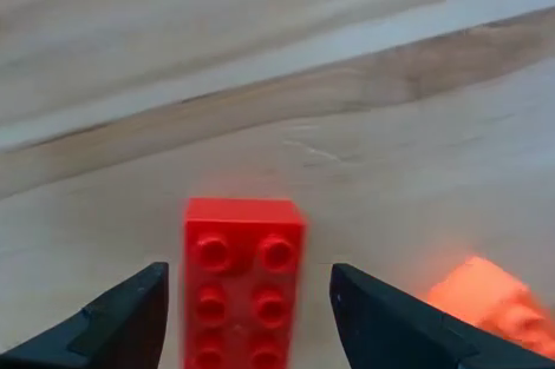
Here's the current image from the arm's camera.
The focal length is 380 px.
Going left to right through the image, is the orange block at (481, 294) the first of the red block at (245, 231) and the orange block at (481, 294) you would count? Answer: No.
With x increasing to the right across the image, is the x-coordinate of the red block at (245, 231) less than that of the orange block at (481, 294)? Answer: Yes.
